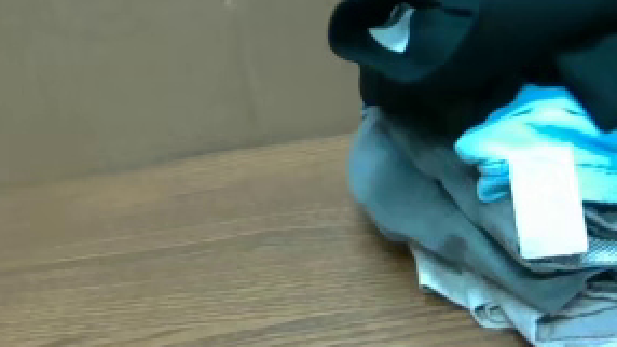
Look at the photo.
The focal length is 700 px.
The depth of the surface at <240, 177> is 602 mm.
The depth of the surface at <600, 1> is 331 mm.
The depth of the surface at <503, 197> is 342 mm.
The depth of the surface at <203, 126> is 646 mm.
The depth of the surface at <613, 48> is 328 mm.
